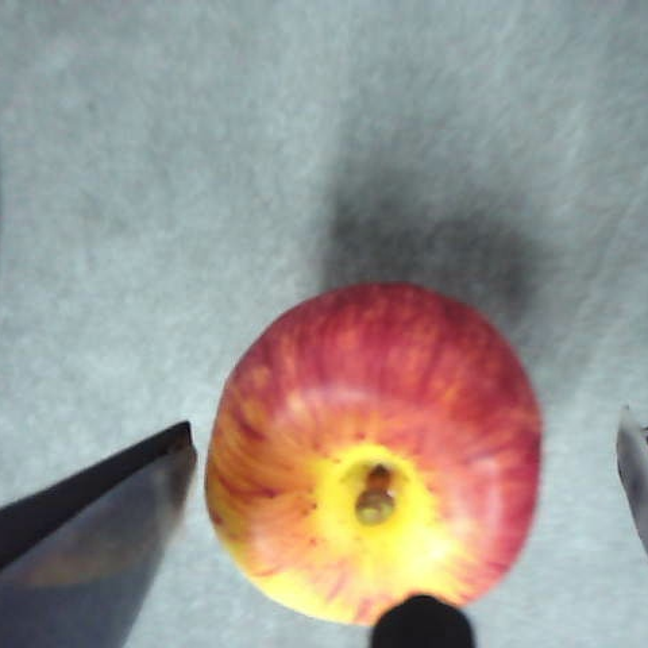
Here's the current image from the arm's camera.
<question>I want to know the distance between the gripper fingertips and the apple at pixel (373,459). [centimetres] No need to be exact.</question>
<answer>Looks like 2 centimetres.</answer>
